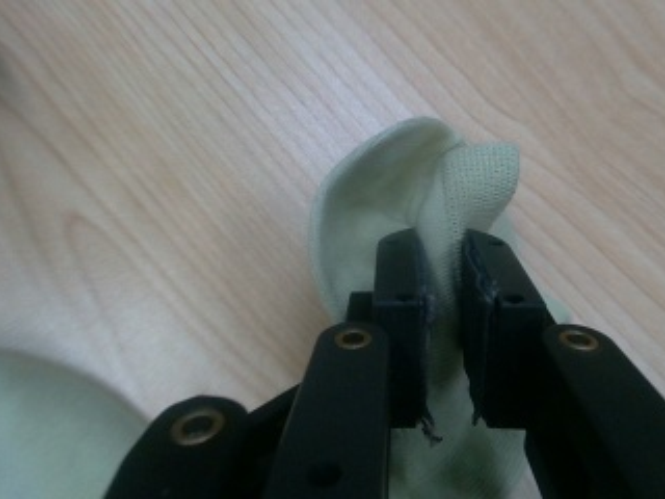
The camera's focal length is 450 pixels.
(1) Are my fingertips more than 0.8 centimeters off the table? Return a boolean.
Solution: true
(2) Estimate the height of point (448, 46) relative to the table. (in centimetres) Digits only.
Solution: 0.0
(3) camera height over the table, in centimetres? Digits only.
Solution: 12.4
